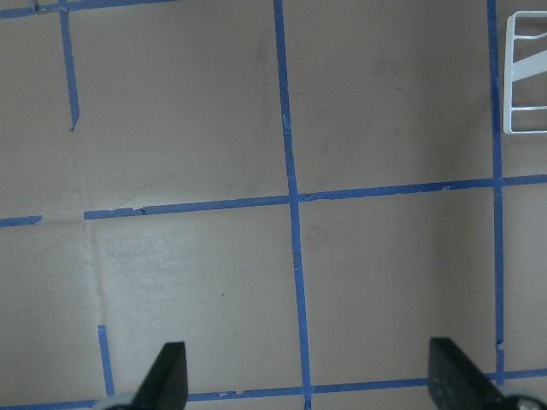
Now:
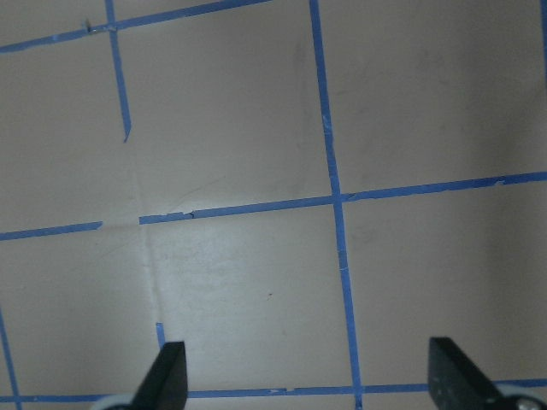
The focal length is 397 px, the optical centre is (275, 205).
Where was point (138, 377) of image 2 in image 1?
[75, 384]
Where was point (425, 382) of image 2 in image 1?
[373, 381]
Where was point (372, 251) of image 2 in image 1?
[326, 251]
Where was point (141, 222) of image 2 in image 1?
[86, 217]
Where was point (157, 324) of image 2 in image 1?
[99, 326]
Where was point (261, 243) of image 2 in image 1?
[215, 241]
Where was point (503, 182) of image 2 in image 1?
[450, 187]
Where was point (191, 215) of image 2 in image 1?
[142, 211]
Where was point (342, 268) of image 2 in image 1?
[296, 268]
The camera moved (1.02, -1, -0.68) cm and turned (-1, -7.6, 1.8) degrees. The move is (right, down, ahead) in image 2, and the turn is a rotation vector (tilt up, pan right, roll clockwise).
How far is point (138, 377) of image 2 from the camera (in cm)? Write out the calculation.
Same point in image 1: (75, 384)
Lens distortion: small
With the camera's turn undone = (75, 384) rotated by (1, 7.6, -1.8) degrees = (144, 371)
Parallax in x = 144 - 138 = 6 px, too small to triangulate
Estimated depth ≈ 53.5 cm
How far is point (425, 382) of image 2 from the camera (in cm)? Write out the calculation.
Same point in image 1: (373, 381)
Lens distortion: small
With the camera's turn undone = (373, 381) rotated by (1, 7.6, -1.8) degrees = (436, 376)
Parallax in x = 436 - 425 = 11 px
Pixels from centre = 436 - 275 = 161 px
Depth = (focal length * move right - pixels from centre * move ahead) / parallax = (397 * 1.02 - 161 * (-0.68)) / 11 = (404.94 - (-109.48)) / 11 = 514.42 / 11 = 46.8 cm
